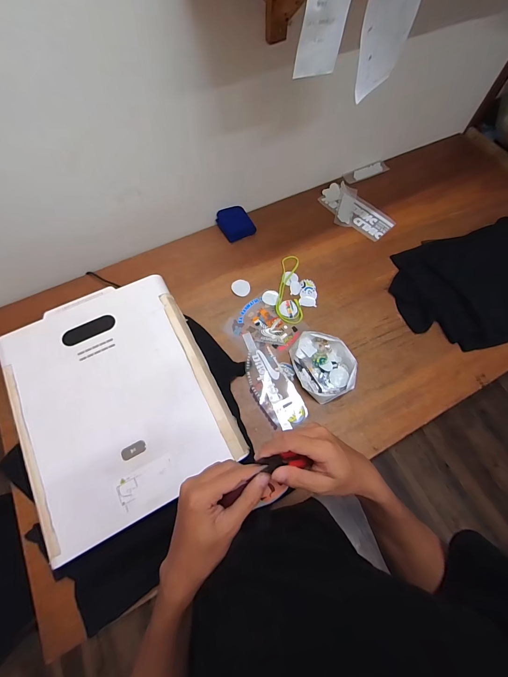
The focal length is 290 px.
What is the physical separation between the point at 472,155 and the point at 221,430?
4.376 feet

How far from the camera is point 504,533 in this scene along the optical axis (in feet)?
4.60

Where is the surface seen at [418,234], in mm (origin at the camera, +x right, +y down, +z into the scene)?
(589, -375, 1040)

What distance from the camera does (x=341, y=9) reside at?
0.41m

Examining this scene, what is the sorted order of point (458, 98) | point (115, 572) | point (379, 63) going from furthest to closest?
point (458, 98), point (115, 572), point (379, 63)

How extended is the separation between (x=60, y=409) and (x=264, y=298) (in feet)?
2.00

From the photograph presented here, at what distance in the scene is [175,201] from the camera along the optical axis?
0.95m

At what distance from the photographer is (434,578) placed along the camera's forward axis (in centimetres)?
35.6

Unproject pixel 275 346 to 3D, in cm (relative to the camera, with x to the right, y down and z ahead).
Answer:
(6.5, 2.5, 87.0)

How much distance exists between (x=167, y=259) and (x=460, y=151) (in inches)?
46.42

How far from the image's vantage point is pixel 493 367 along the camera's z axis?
0.86 m

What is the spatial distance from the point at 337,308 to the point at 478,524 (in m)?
1.35

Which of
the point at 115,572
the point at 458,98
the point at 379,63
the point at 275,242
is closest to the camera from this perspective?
the point at 379,63

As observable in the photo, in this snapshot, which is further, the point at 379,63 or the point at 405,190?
the point at 405,190

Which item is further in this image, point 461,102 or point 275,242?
point 461,102

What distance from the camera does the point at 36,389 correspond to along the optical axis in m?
0.62

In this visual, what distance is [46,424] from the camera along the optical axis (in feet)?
1.96

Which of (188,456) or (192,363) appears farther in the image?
(192,363)

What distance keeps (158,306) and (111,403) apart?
0.806 ft

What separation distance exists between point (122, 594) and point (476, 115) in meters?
1.98

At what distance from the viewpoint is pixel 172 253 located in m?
1.03

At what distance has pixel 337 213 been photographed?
1.09 meters

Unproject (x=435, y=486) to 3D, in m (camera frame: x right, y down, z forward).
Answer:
(0.909, 0.738, 1.450)
